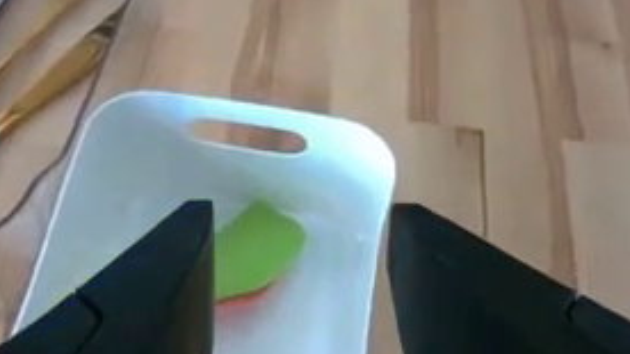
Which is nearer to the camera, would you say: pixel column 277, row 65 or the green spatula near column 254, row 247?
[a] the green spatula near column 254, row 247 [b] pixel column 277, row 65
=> [a] the green spatula near column 254, row 247
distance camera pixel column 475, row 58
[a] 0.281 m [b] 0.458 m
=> [b] 0.458 m
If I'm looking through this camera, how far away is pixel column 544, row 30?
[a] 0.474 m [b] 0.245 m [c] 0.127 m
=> [a] 0.474 m
